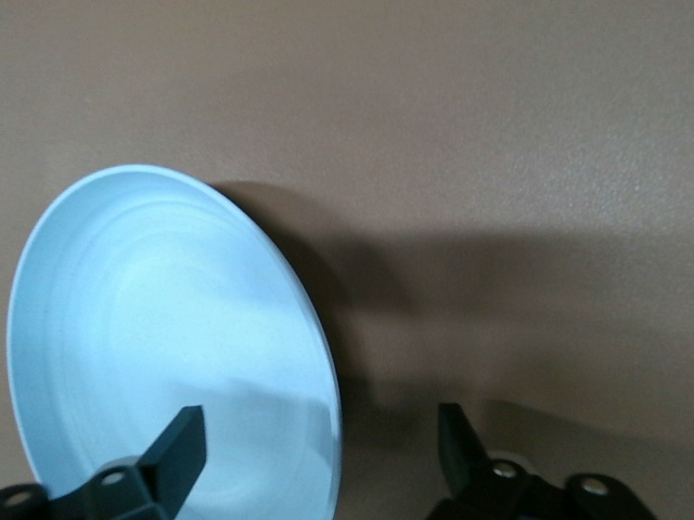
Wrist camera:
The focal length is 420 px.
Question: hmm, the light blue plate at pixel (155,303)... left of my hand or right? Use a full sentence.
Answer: Relative to the gripper, the light blue plate at pixel (155,303) is on the left.

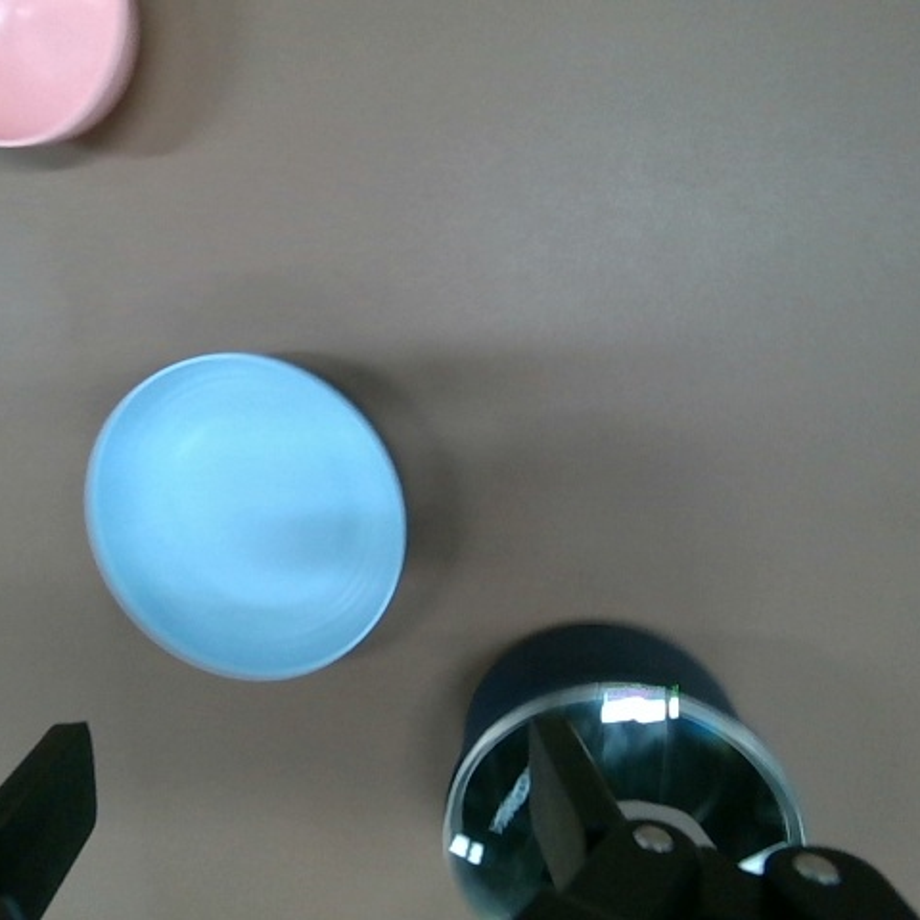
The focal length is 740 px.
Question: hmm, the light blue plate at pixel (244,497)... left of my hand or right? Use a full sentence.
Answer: Relative to the gripper, the light blue plate at pixel (244,497) is on the left.

